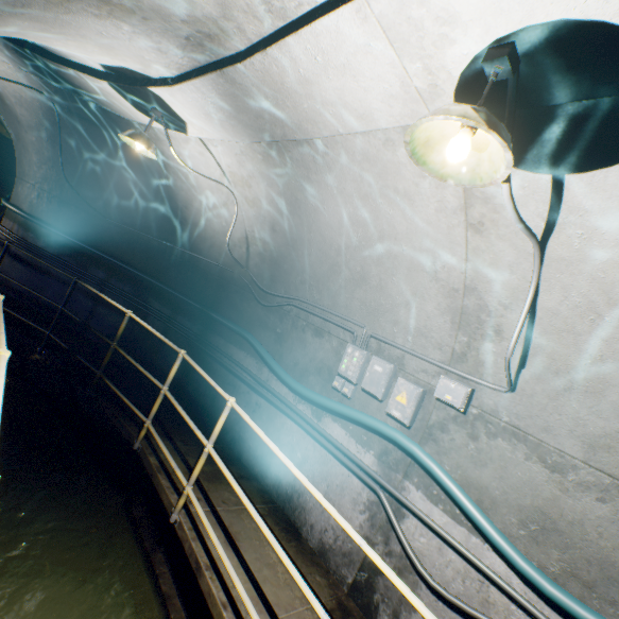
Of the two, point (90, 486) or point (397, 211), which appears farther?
point (90, 486)

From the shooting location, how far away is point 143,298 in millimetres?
6736

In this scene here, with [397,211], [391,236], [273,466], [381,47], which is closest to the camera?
[381,47]

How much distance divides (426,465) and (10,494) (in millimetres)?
4578

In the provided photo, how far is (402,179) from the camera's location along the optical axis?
2908 mm

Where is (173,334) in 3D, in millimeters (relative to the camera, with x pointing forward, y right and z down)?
(6322, -2522, 481)

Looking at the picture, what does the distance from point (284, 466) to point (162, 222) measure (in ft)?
16.2

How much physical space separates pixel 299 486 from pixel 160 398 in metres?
2.04

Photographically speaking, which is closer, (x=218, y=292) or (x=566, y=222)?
(x=566, y=222)

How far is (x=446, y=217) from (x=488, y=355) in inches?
49.0

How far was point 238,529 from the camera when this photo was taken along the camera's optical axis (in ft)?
11.4

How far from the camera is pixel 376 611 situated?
3081 mm

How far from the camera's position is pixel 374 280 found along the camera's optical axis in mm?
3855

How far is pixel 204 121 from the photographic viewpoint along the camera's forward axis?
3.87m

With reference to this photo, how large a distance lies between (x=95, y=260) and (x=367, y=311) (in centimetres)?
590

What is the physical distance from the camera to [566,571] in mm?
2337

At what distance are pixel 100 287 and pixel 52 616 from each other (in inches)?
214

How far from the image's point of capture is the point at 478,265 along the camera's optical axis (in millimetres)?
2811

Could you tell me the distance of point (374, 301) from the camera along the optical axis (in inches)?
154

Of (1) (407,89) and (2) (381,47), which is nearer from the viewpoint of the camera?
(2) (381,47)

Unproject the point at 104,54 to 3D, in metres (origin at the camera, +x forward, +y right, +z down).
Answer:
(3.39, -1.98, -2.46)

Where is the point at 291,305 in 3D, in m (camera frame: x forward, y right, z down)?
(5.10, -0.27, -0.06)

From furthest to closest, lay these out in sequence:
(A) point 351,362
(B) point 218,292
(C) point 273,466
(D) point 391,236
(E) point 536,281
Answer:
(B) point 218,292
(C) point 273,466
(A) point 351,362
(D) point 391,236
(E) point 536,281
